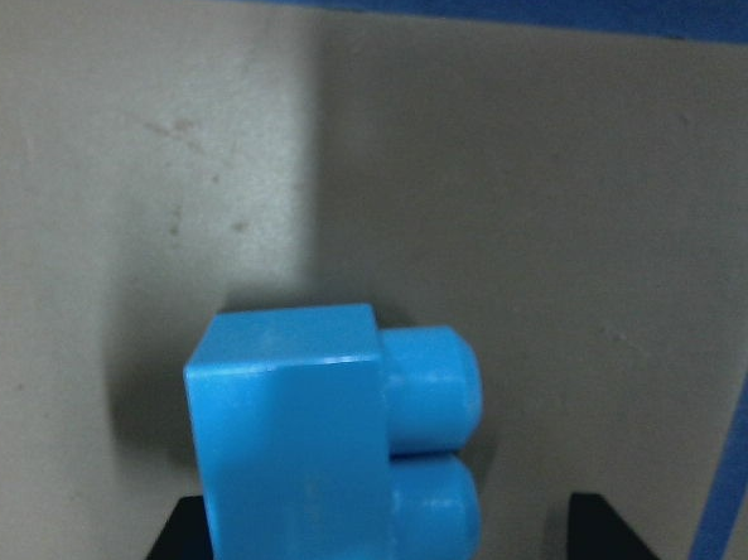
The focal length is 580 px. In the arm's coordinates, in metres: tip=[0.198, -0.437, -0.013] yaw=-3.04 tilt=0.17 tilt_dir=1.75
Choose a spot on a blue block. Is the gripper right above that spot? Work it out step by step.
Blue block: at (314, 402)
Where the gripper would land: (393, 502)
Error right in the picture ≈ -0.018 m
Error up in the picture ≈ 0.050 m
Picture right, in the arm's axes = (cos(yaw), sin(yaw)) = (cos(-3.04), sin(-3.04)) = (-0.995, -0.101)
Picture up, in the arm's axes = (-sin(yaw), cos(yaw)) = (0.101, -0.995)
Move = error right × picture right + error up × picture up = -0.018 × (-0.995, -0.101) + 0.050 × (0.101, -0.995) = (0.023, -0.048) m
Target = tip + move = (0.198, -0.437) + (0.023, -0.048) = (0.221, -0.485) m
Distance to move = √(0.023² + (-0.048)²) = 0.053 m
Lined up (within 0.02 m)? 0.053 ≥ 0.02, so no
